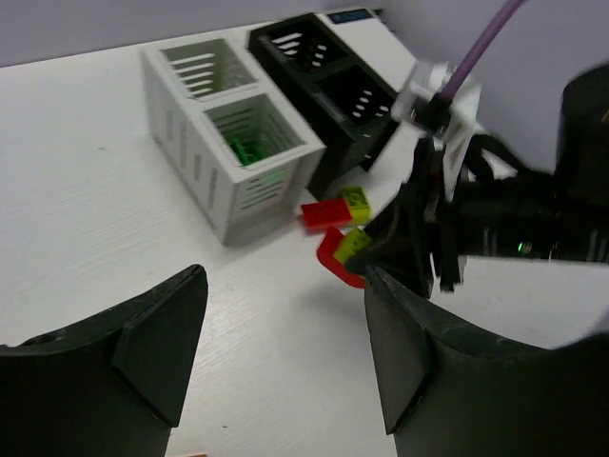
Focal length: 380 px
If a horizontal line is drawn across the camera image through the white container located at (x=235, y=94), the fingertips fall below it.
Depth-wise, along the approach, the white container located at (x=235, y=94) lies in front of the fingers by 26.8cm.
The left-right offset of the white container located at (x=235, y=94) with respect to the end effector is 6.0cm to the left.
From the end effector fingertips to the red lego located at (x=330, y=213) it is 33.5cm.
